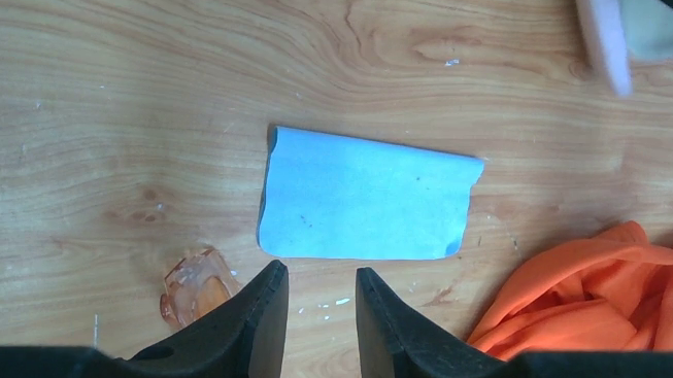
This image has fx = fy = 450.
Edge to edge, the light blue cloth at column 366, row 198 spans 6.8cm.
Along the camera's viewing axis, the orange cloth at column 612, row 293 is 32.0cm out.
